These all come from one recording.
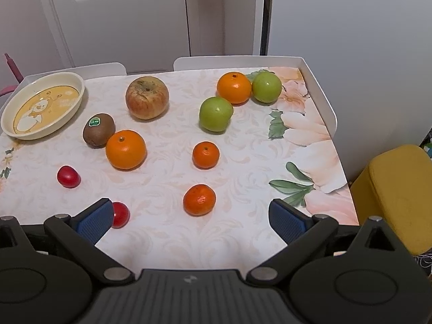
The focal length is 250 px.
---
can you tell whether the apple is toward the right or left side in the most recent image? left
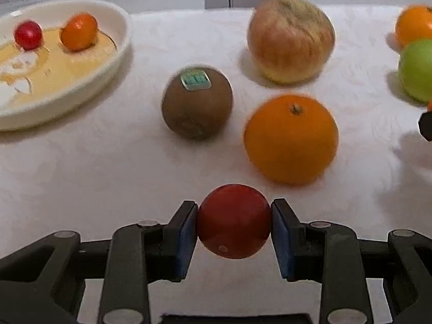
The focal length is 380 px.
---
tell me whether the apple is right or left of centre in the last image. right
